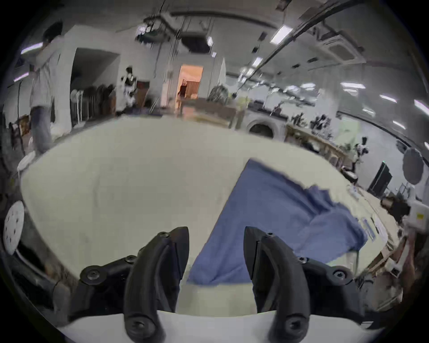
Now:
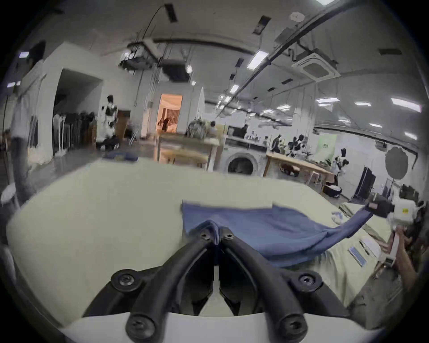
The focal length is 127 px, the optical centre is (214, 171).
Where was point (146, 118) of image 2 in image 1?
[165, 89]
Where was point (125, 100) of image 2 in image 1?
[144, 72]
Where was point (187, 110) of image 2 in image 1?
[208, 82]
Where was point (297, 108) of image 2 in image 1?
[321, 88]
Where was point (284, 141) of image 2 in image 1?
[306, 120]
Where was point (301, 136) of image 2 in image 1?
[323, 116]
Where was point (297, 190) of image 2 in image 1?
[314, 159]
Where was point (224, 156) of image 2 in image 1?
[245, 121]
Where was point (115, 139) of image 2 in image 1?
[135, 108]
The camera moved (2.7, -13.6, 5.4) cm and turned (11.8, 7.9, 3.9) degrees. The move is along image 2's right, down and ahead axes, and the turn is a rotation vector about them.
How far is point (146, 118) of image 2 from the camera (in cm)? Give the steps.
Same point in image 1: (165, 89)
Lens distortion: too large to triangulate
Estimated depth ≈ 516.0 cm
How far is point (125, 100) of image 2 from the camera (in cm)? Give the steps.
Same point in image 1: (144, 72)
Lens distortion: too large to triangulate
Estimated depth ≈ 405.7 cm
